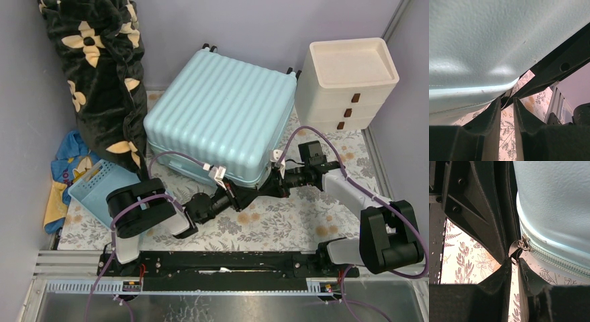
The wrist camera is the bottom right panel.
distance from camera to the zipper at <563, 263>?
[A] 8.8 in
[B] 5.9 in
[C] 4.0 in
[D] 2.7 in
C
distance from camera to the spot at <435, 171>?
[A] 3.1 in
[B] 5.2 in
B
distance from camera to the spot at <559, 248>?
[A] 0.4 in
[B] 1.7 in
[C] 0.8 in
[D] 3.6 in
D
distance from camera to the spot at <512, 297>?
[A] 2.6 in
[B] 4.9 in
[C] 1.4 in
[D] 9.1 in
D
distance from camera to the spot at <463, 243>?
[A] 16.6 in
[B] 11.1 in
B
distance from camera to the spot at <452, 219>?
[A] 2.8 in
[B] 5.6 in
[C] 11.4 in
B
